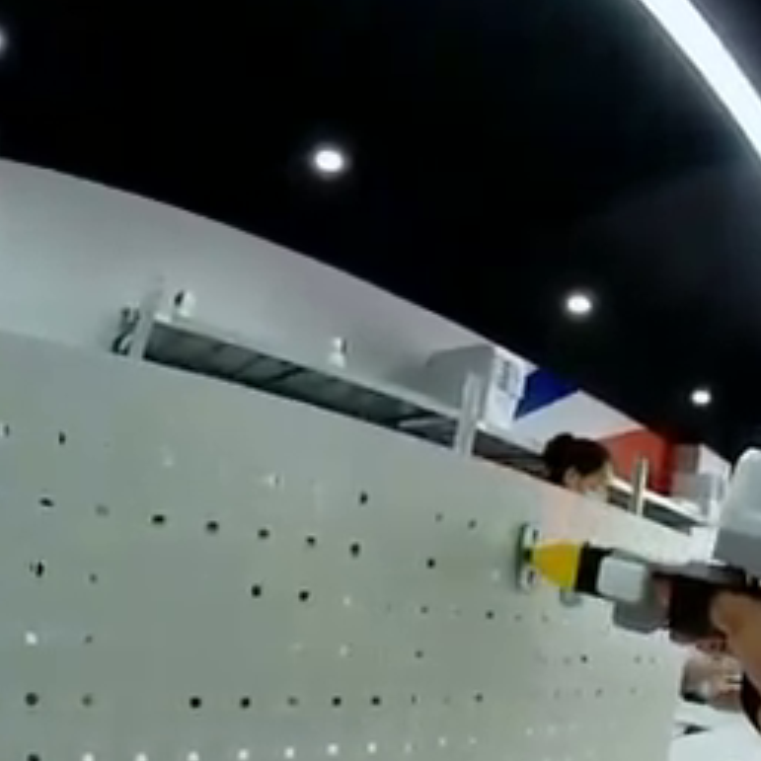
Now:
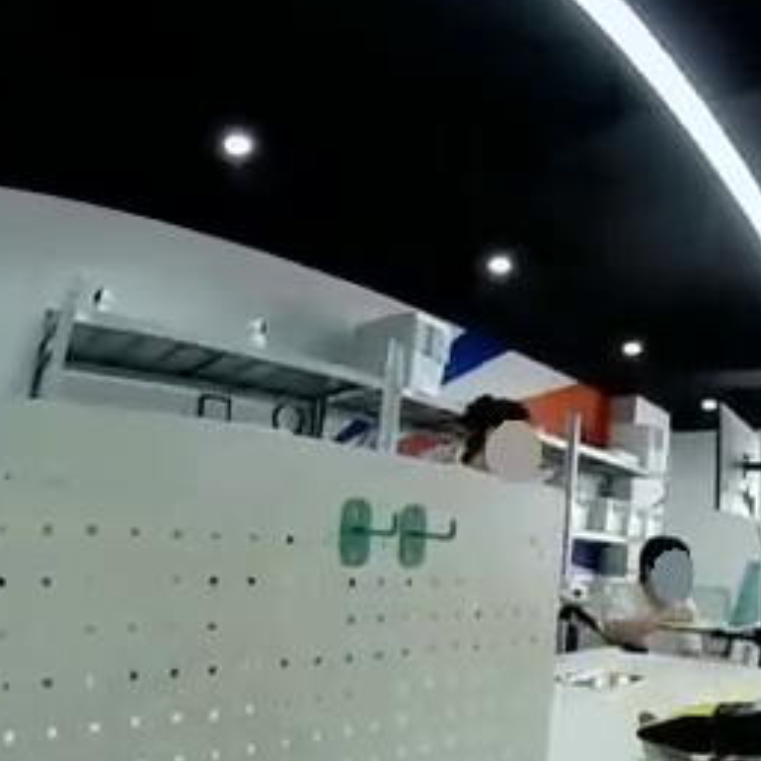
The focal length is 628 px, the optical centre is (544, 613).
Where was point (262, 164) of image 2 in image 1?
[350, 183]
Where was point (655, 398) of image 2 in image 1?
[719, 448]
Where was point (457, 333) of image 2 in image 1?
[530, 369]
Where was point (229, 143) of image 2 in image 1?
[320, 159]
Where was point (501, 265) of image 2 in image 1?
[579, 303]
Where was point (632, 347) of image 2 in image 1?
[700, 396]
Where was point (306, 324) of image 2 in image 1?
[386, 353]
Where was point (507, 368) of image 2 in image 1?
[577, 409]
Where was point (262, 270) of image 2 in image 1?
[340, 290]
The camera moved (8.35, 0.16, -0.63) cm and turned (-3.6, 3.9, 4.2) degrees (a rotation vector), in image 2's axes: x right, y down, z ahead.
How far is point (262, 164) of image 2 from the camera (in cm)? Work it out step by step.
Match in image 1: (350, 183)
Lens distortion: too large to triangulate
Depth by eye: about 211.6 cm
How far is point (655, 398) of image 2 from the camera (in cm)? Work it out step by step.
Match in image 1: (719, 448)
Lens distortion: too large to triangulate
Depth by eye: about 538.3 cm
